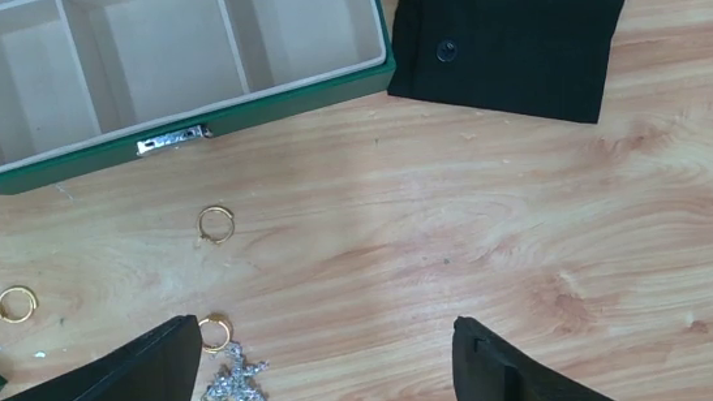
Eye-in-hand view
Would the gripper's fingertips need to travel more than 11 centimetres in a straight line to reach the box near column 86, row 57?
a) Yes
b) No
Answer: a) Yes
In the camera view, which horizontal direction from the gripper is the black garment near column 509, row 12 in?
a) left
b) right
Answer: b) right
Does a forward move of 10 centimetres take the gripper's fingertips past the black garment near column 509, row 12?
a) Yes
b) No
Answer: b) No
